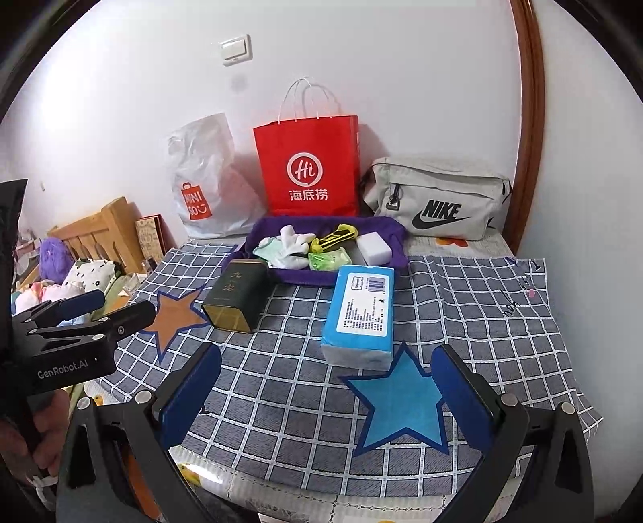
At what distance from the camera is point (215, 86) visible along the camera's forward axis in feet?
1.667

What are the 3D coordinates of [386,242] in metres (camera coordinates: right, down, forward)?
(0.130, -0.067, 0.519)

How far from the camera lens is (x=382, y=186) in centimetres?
54.9

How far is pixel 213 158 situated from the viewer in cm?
48.0

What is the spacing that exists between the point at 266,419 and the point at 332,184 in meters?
0.491

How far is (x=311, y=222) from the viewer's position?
598 mm

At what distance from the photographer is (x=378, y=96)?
1.627 ft

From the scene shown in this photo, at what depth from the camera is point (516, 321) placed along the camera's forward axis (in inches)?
13.03

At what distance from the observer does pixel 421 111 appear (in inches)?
19.64

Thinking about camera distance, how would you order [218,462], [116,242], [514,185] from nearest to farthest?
[218,462] → [514,185] → [116,242]

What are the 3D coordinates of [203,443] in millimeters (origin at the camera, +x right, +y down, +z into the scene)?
(-157, 216, 232)

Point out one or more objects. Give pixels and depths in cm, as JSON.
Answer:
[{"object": "blue star", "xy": [402, 402], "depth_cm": 27.0}, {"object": "tray", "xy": [398, 241], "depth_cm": 49.4}, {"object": "tissue pack", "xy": [362, 312], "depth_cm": 32.4}]

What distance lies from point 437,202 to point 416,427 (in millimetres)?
456

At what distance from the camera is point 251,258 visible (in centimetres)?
52.3

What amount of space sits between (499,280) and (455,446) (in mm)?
352

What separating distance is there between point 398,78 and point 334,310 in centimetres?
57.5

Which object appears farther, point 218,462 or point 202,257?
point 202,257

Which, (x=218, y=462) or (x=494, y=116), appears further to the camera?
(x=494, y=116)
